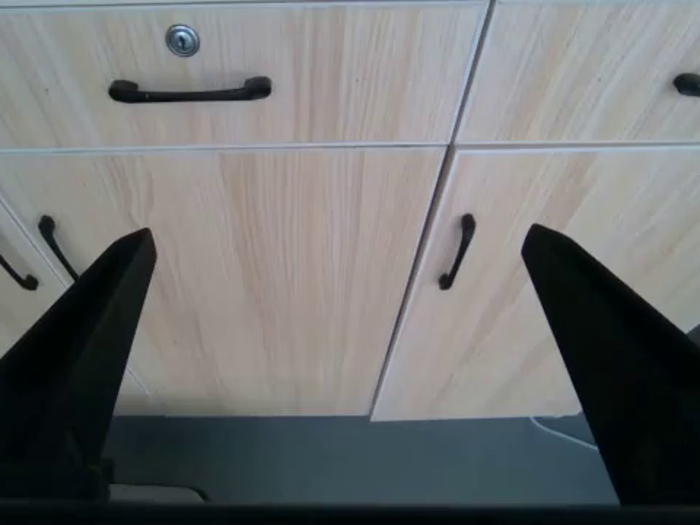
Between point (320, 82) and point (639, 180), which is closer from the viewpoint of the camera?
point (320, 82)

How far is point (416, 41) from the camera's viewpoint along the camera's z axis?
0.37 metres

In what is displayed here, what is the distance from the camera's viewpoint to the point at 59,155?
0.43 metres

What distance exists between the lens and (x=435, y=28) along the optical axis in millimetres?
361

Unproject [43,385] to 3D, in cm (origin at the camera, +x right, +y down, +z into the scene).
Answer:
(-4.6, 1.9, 6.8)

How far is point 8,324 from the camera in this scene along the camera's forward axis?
718 millimetres

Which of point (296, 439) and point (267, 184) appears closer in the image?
point (267, 184)

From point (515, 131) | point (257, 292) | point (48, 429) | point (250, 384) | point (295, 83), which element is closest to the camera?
point (48, 429)

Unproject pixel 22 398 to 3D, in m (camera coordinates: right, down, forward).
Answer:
(-0.048, 0.020, 0.065)

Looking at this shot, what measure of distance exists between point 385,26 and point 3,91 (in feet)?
1.02

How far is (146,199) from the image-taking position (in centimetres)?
48.6

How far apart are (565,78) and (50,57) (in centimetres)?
41.2

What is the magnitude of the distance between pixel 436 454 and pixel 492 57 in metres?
0.96

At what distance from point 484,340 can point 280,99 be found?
1.984 ft

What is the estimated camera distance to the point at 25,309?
2.221ft

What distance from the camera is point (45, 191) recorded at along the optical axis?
465 millimetres

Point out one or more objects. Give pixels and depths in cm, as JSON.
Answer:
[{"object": "round lock", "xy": [181, 40], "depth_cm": 34.6}]

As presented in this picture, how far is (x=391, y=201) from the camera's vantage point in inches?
20.67
